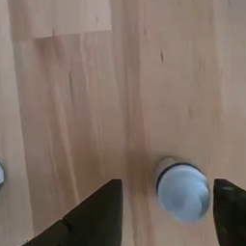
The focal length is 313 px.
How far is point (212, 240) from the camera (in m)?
0.140
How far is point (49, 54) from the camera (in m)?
0.136
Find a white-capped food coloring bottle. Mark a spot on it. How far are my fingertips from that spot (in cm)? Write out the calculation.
Where the fingertips would meet: pixel (170, 191), depth ≈ 10.9 cm
White-capped food coloring bottle: pixel (181, 188), depth ≈ 10.1 cm
Ahead = object depth - fingertip depth = 10.1 - 10.9 = -0.8 cm
Right of the fingertips ≈ 0.3 cm
Down from the fingertips ≈ -0.2 cm
Distance = sqrt(ahead^2 + right^2 + down^2) = sqrt((-0.8)^2 + 0.3^2 + (-0.2)^2) = 0.9 cm
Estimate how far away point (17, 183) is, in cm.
13.9
